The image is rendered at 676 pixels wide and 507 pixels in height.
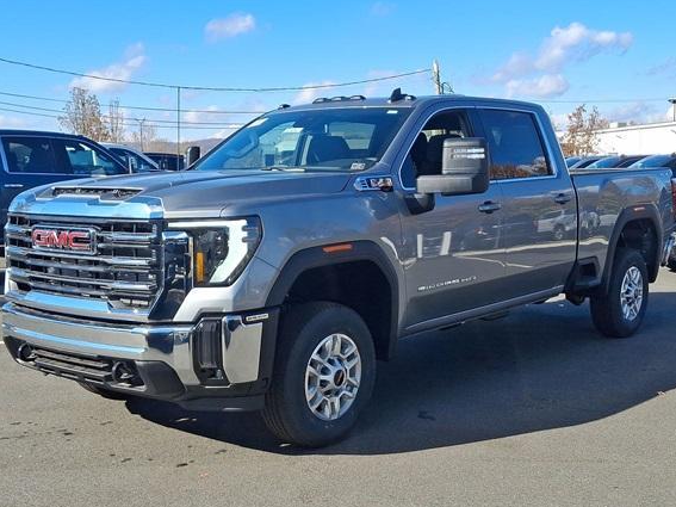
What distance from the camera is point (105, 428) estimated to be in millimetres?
5059

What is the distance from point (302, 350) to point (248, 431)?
89cm

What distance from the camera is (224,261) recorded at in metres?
4.15

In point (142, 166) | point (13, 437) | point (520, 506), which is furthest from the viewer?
point (142, 166)

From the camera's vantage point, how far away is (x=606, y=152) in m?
70.4

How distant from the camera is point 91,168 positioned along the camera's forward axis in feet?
40.1

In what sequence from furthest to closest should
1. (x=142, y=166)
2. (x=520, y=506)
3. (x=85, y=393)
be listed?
1. (x=142, y=166)
2. (x=85, y=393)
3. (x=520, y=506)

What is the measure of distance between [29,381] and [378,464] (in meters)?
3.16

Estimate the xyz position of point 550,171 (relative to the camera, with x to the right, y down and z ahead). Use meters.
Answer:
(1.80, -0.70, 6.76)

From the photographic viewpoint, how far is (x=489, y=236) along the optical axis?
230 inches

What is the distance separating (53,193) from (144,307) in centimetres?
108

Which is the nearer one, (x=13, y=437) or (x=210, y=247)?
(x=210, y=247)

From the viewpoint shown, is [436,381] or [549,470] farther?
[436,381]

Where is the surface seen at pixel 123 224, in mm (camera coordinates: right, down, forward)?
(-1143, -152, 4242)

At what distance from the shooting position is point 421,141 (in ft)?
18.2

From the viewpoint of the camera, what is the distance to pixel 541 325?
28.0 ft

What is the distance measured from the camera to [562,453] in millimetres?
4645

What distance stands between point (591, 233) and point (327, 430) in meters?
3.59

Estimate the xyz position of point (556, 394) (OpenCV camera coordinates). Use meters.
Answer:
(1.62, 1.04, 5.87)

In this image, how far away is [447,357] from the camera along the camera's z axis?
7096mm

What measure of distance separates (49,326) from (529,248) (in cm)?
367

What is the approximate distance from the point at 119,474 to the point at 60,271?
1191mm
